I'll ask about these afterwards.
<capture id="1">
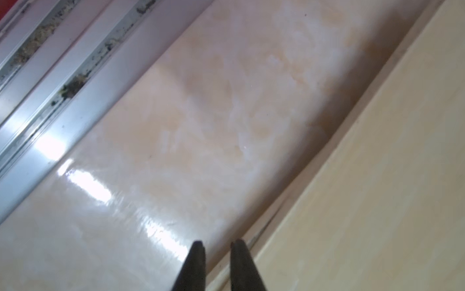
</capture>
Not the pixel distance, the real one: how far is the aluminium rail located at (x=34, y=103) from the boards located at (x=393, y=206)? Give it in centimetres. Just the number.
26.4
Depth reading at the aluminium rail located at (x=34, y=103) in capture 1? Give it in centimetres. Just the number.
12.9
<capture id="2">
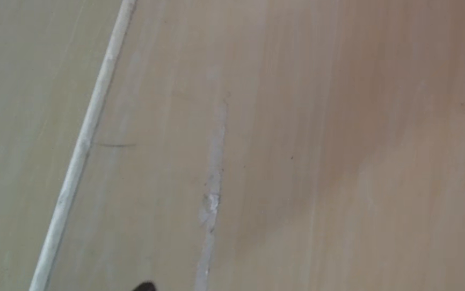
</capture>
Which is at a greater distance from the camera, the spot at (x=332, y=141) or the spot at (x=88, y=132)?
spot at (x=332, y=141)
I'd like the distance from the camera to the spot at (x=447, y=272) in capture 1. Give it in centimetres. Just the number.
23.1
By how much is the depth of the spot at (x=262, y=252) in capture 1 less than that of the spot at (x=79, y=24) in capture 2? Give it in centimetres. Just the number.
10.7
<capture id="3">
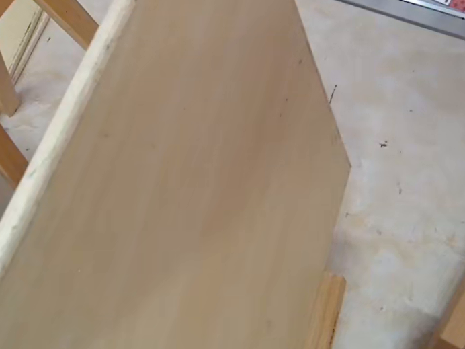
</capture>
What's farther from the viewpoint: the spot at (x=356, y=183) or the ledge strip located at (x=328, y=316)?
spot at (x=356, y=183)
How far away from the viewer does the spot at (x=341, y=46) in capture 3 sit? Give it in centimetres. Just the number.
51.2
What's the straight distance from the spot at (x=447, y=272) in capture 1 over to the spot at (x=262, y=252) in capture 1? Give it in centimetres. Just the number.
19.6
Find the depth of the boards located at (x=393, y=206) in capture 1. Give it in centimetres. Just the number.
18.6
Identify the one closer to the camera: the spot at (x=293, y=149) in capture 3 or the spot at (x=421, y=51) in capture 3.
spot at (x=293, y=149) in capture 3
